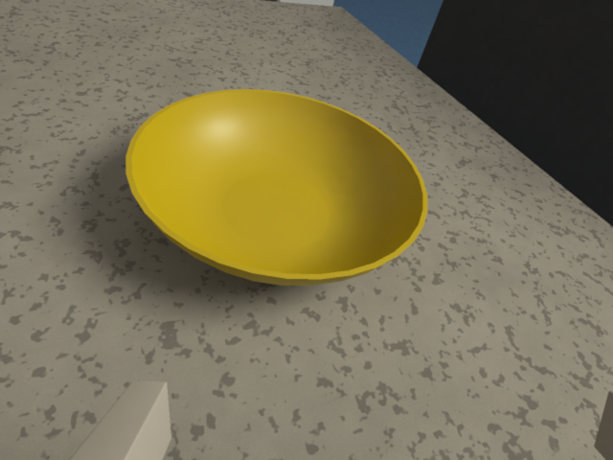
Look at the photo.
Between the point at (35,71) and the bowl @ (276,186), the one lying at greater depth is the point at (35,71).
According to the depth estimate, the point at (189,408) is 17.6 centimeters from the camera.
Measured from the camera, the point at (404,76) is 49.9 centimeters away.
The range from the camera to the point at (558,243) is 31.5 centimeters.
